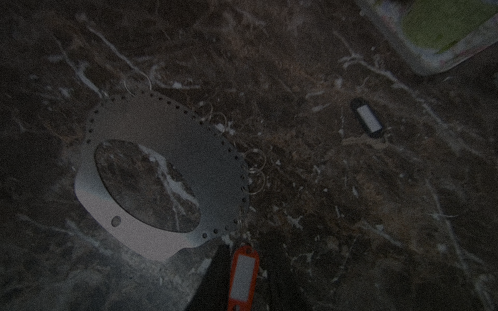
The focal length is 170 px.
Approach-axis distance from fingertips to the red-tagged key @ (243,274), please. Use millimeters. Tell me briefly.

Roughly 22mm.

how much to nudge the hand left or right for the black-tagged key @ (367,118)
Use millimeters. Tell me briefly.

133mm to the right.

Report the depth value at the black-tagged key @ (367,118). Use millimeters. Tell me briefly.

Maybe 191mm.

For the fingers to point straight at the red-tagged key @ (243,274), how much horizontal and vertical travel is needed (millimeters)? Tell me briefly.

Roughly 2mm to the left and 57mm down.

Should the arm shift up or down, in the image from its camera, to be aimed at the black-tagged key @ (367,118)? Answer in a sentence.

Nudge it up.

